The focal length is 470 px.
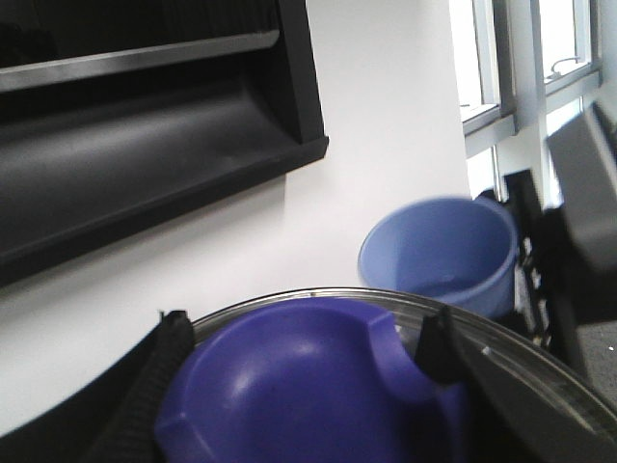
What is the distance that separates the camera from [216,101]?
44.4 cm

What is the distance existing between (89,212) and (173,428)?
0.303 m

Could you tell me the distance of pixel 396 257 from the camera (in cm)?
30.4

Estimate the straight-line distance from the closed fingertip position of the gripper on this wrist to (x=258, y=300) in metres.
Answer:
0.073

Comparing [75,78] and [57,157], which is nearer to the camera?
[75,78]

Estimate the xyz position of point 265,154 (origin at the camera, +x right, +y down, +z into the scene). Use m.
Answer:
(-0.041, -0.054, 0.446)

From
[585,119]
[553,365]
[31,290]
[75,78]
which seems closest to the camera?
[553,365]

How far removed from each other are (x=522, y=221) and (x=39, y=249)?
1.012 feet

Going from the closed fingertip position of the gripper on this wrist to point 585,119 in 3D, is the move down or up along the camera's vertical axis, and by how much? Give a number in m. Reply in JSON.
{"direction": "up", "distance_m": 0.075}

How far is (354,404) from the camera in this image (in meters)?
0.097

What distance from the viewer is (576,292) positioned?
241mm

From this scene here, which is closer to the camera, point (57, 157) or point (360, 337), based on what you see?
point (360, 337)

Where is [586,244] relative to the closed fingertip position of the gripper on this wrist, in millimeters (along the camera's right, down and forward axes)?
(119, -19, 88)

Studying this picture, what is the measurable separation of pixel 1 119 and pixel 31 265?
0.340 feet

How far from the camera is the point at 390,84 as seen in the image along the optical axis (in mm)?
638

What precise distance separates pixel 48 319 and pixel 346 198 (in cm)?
35.6

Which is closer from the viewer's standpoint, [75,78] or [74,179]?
[75,78]

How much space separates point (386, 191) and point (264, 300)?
496mm

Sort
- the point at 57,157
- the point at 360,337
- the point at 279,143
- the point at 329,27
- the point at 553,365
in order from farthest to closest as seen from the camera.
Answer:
the point at 329,27
the point at 279,143
the point at 57,157
the point at 553,365
the point at 360,337

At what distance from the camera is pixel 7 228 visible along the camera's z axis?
12.87 inches

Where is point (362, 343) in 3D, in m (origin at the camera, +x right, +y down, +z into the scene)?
(0.011, 0.029, 0.104)

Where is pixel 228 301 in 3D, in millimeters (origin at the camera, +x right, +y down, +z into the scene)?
(-86, 94, 503)

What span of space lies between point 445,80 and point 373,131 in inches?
7.14

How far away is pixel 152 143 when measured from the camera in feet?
1.303

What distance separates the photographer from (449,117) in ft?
2.445

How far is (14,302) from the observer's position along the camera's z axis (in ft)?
1.217

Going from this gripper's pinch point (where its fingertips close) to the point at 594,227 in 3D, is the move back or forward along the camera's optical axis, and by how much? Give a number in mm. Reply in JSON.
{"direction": "forward", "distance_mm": 84}
